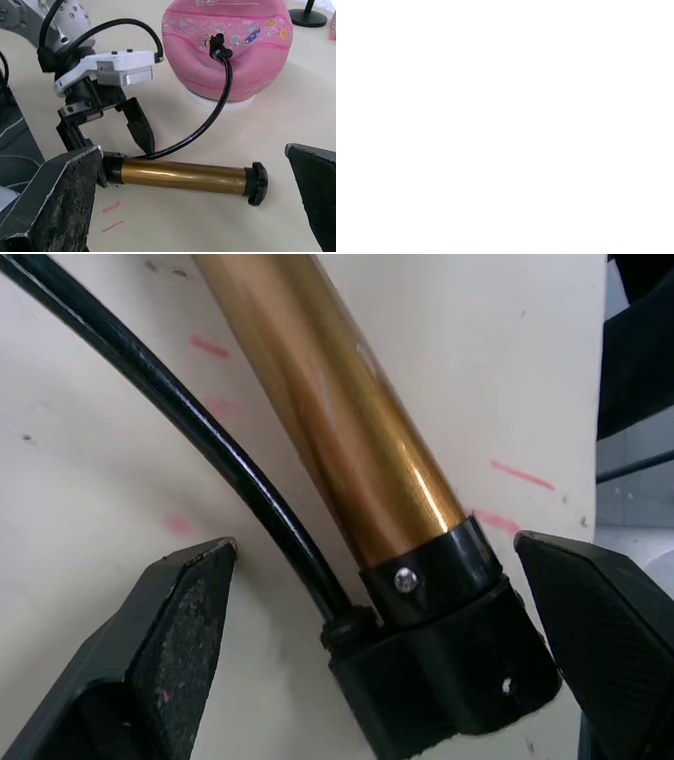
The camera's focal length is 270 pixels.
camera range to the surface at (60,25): 27.0cm
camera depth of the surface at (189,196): 28.4cm
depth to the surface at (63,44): 27.3cm
